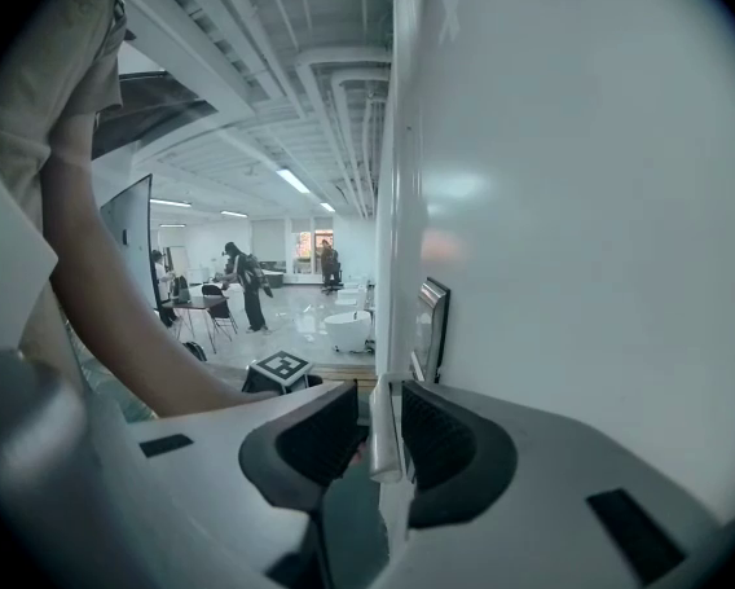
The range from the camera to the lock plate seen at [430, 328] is 7.5 in.
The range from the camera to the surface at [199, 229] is 142.6 in.
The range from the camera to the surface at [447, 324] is 6.9 in.
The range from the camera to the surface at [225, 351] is 99.9 in.
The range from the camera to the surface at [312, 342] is 118.7 in.
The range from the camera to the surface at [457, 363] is 5.9 in.
